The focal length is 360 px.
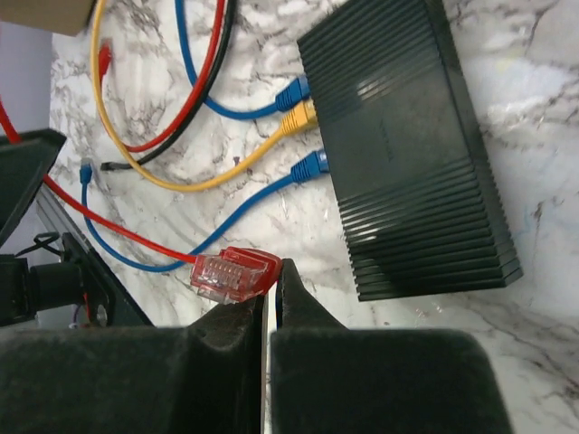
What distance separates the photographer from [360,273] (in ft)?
0.556

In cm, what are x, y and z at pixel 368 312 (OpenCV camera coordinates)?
(4.3, 5.2, 19.9)

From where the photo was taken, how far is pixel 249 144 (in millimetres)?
258

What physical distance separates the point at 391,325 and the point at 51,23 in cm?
51.0

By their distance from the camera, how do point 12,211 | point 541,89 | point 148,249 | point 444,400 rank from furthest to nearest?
point 148,249, point 12,211, point 541,89, point 444,400

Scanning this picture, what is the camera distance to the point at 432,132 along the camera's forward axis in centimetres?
14.3

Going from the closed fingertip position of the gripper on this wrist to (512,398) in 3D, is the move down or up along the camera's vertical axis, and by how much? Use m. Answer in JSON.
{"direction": "down", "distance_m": 0.058}

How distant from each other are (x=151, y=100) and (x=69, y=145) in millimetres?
278

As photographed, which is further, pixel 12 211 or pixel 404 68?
pixel 12 211

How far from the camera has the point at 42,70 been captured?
60.6 cm

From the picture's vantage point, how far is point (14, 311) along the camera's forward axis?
1.387 ft

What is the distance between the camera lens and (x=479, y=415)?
28mm

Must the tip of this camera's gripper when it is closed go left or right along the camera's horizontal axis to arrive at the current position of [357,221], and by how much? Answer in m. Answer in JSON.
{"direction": "right", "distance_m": 0.037}

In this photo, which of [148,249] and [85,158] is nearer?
[148,249]

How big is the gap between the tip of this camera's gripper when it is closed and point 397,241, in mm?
53

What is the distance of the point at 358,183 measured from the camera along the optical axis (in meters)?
0.168

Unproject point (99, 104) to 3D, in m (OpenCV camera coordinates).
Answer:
(-0.185, -0.110, 0.336)

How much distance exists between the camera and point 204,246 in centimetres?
30.1

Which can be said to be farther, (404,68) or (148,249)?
(148,249)

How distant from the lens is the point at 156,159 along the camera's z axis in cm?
35.5

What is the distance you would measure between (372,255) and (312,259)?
6.5 cm

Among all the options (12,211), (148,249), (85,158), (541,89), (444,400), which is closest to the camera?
(444,400)

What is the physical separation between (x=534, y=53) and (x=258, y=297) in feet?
0.469

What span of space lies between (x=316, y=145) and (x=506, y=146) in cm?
10.3

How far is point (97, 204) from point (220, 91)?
29.6cm

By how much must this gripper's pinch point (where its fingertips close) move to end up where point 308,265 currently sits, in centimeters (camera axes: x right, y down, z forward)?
(1.6, 1.0, 7.8)

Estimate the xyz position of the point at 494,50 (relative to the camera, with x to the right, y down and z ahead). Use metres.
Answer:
(0.086, -0.072, 0.148)
